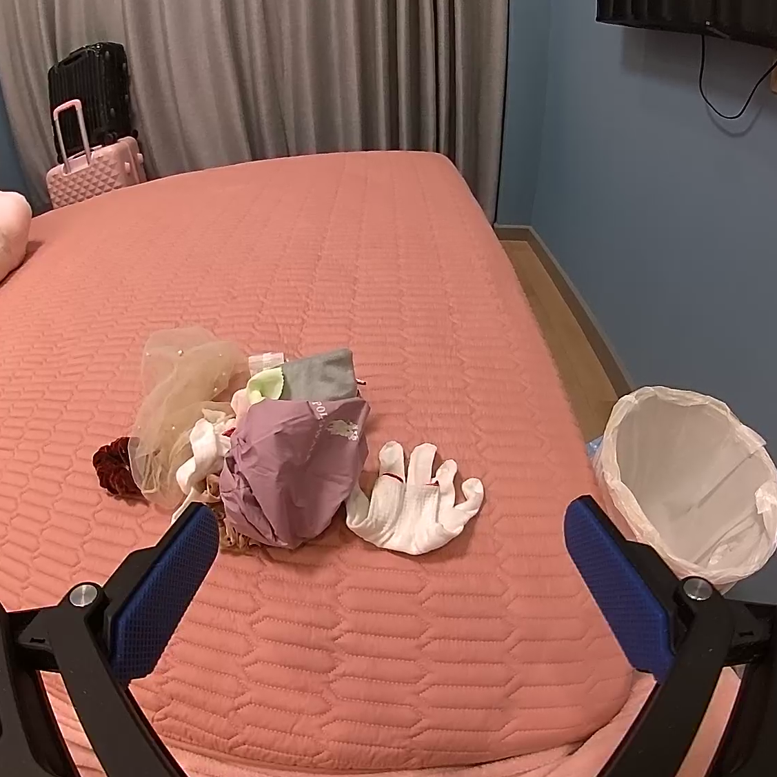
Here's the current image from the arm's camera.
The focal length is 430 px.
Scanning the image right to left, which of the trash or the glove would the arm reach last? The trash.
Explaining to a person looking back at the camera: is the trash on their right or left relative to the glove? Right.
